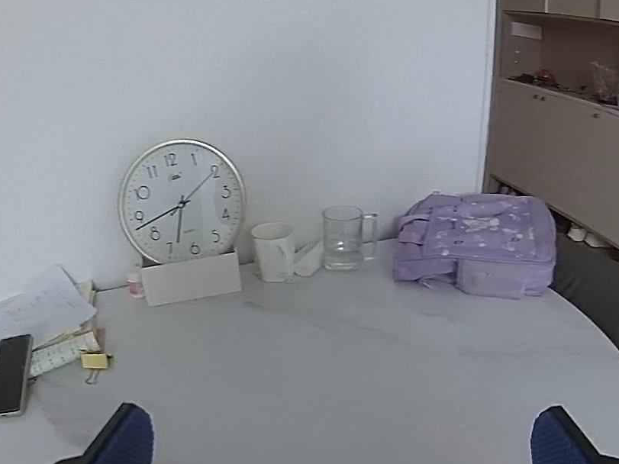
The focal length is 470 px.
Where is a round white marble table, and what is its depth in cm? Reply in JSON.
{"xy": [350, 370], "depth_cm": 72.5}
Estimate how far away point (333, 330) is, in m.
0.811
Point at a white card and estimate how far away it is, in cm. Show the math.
Location: (191, 281)
Edges: (141, 288), (239, 272)
Apparent size = √((239 - 141)² + (288 - 272)²) = 99 px
Actual size ≈ 19.3 cm
Depth = focal length · actual size / apparent size = 470 · 19.3 / 99 = 91.6 cm
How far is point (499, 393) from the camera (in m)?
0.672
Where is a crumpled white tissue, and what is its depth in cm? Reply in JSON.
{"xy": [308, 259], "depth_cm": 96.7}
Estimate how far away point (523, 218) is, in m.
0.937
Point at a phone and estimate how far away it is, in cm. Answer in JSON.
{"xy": [11, 375], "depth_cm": 62.9}
